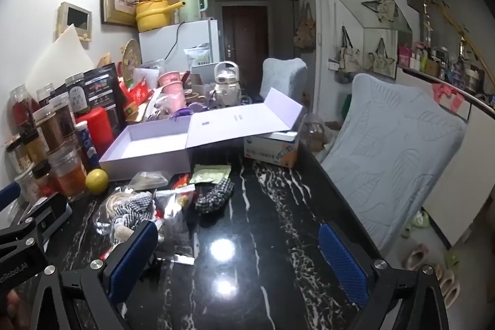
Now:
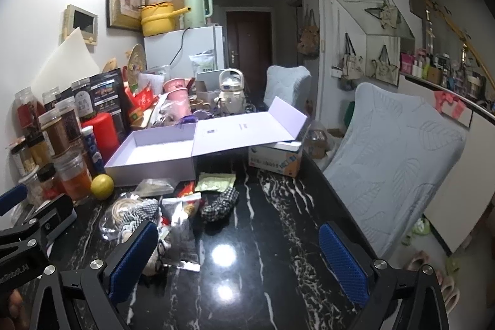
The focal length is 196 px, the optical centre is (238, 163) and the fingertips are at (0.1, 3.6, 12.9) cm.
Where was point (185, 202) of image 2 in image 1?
[178, 194]
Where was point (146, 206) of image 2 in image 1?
[140, 198]
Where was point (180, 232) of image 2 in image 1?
[173, 224]
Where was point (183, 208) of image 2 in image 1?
[176, 200]
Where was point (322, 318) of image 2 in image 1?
[321, 312]
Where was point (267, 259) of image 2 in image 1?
[263, 252]
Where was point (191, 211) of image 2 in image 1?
[184, 203]
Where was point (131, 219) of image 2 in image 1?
[124, 212]
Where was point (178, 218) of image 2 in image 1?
[171, 210]
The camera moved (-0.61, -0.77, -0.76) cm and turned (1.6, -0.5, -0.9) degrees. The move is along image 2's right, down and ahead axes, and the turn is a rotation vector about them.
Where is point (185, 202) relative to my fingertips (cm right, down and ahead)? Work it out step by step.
In image 1: (178, 194)
Lens distortion: small
With the camera's turn undone = (178, 194) rotated by (-1.6, 0.5, 0.9) degrees = (179, 199)
Disparity in x = 179 - 185 = -6 px, too small to triangulate
Estimated depth ~ 30.0 cm
Right of the camera ~ -8.5 cm
Down from the camera ~ 6.2 cm
Offset = (right, down, depth) - fingertips = (-8.5, 6.2, 30.0) - (0.1, 3.6, 12.9) = (-8.6, 2.6, 17.1) cm
Between the fingers? no
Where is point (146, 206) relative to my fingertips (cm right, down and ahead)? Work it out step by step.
In image 1: (140, 198)
Lens distortion: too large to triangulate
Estimated depth ~ 29.0 cm
Right of the camera ~ -15.0 cm
Down from the camera ~ 6.9 cm
Offset = (right, down, depth) - fingertips = (-15.0, 6.9, 29.0) - (0.1, 3.6, 12.9) = (-15.1, 3.3, 16.1) cm
Between the fingers? no
